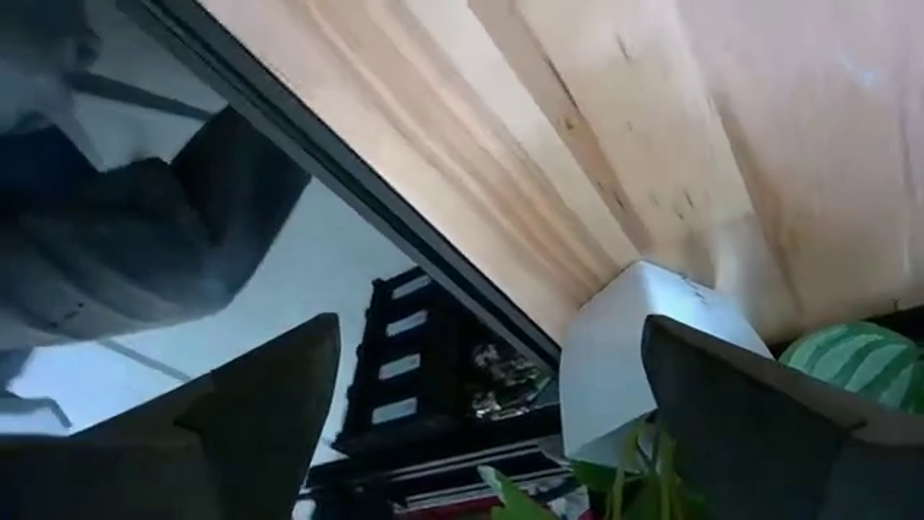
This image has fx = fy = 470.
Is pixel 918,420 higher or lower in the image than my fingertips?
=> Lower
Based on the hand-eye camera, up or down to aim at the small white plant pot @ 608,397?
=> down
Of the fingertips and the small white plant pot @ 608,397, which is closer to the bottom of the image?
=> The small white plant pot @ 608,397
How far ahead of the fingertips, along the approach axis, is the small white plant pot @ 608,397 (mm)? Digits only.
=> 59
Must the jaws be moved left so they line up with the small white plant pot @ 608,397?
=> No
